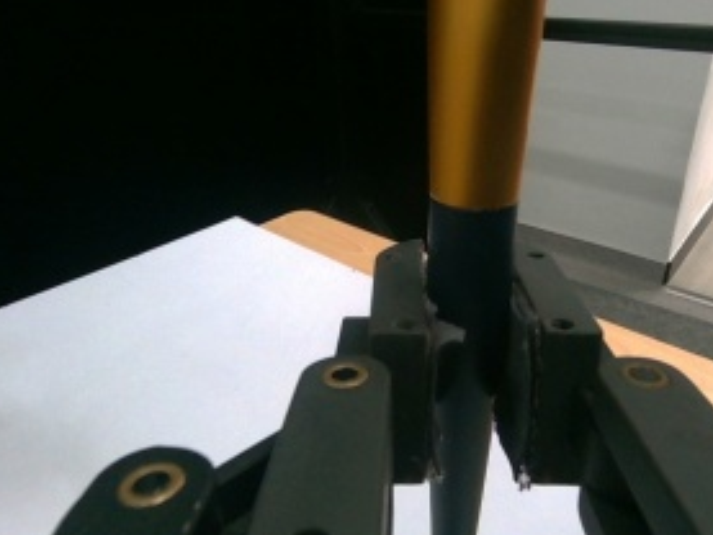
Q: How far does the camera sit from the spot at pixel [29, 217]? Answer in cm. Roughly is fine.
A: About 108 cm from the camera.
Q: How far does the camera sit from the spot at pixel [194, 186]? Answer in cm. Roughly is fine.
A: About 131 cm from the camera.
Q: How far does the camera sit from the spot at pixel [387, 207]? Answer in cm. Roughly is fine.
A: About 162 cm from the camera.
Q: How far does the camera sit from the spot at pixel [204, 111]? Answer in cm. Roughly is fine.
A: About 127 cm from the camera.
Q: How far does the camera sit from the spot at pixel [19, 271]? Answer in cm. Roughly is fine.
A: About 110 cm from the camera.
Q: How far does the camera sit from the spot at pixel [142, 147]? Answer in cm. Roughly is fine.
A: About 119 cm from the camera.
